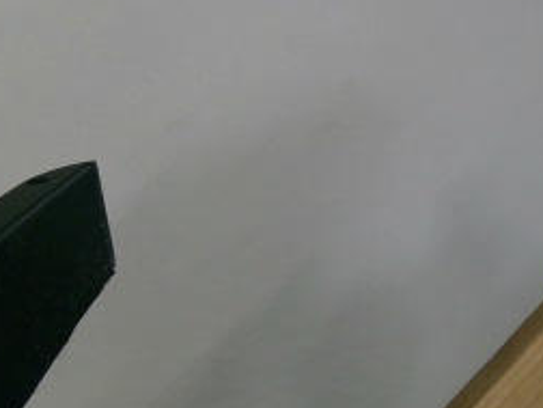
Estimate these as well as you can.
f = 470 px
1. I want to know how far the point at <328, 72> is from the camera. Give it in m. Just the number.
0.177
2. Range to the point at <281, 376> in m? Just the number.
0.131
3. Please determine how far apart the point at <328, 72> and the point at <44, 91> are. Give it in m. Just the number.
0.117
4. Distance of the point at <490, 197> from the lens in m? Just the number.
0.144
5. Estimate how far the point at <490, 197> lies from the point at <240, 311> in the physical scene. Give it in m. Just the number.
0.086
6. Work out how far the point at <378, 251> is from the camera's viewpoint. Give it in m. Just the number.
0.142
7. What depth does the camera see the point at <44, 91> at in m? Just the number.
0.198
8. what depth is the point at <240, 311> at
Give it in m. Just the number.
0.141
